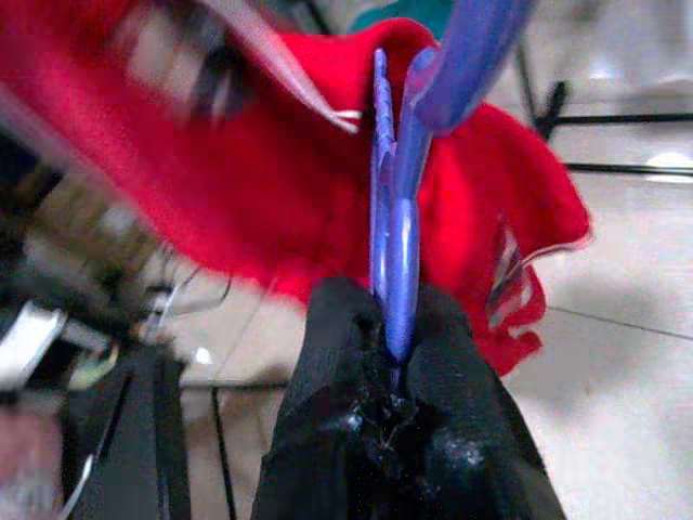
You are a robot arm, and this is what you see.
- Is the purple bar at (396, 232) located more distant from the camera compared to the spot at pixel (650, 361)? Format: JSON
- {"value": false}
